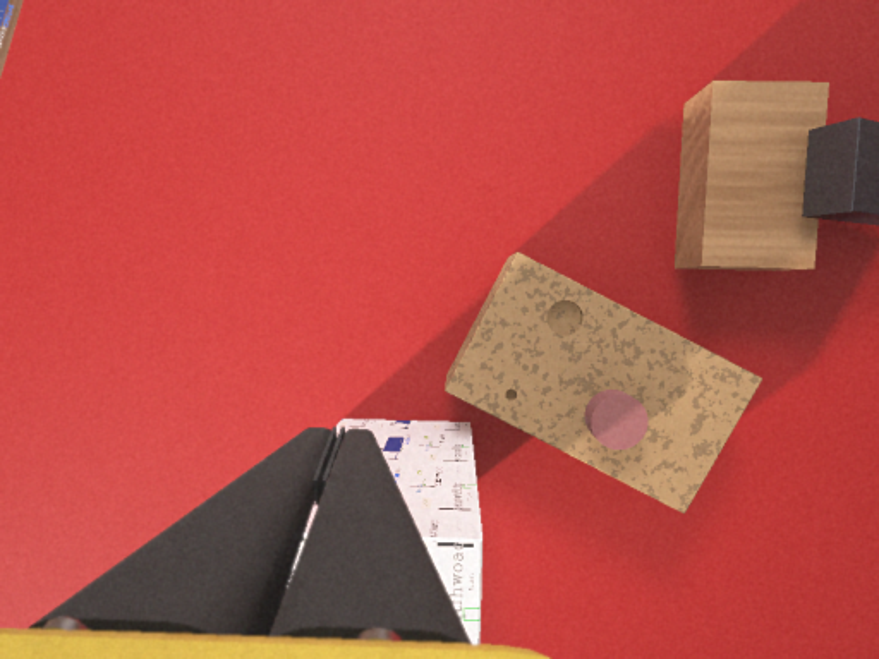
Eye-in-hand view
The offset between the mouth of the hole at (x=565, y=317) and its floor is 0.4 centimeters.
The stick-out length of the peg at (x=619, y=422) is 1.3 centimeters.
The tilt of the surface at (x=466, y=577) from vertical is 90 degrees.
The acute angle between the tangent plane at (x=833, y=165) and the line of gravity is 25 degrees.
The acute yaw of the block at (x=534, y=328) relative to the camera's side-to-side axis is 27 degrees.
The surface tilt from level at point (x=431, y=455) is 90 degrees.
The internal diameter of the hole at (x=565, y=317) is 1.7 centimeters.
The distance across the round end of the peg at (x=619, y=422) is 2.6 centimeters.
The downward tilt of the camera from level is 85 degrees.
